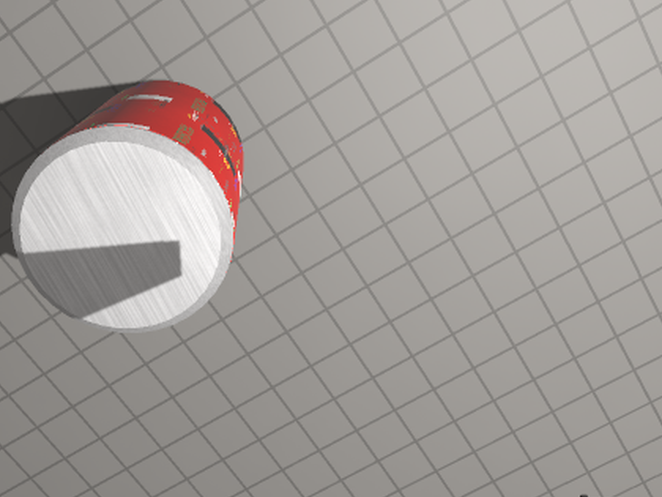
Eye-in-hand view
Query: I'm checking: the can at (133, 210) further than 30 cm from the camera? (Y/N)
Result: N
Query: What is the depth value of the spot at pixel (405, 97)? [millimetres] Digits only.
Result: 328
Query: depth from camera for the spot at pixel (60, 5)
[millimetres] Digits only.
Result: 300
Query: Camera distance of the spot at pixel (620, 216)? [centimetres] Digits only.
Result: 36.0
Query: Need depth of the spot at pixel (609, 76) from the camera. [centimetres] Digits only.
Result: 33.3
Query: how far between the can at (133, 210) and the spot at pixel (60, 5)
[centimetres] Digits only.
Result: 13.4
